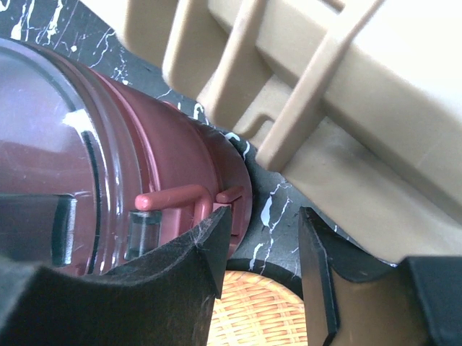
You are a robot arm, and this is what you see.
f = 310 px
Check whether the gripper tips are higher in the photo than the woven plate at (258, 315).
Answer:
Yes.
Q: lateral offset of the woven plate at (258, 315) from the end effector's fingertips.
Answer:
1.0 cm left.
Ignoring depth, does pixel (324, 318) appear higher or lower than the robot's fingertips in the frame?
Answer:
Lower.
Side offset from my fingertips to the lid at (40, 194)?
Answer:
7.6 cm left.
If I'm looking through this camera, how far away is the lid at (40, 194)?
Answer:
10.9 cm.
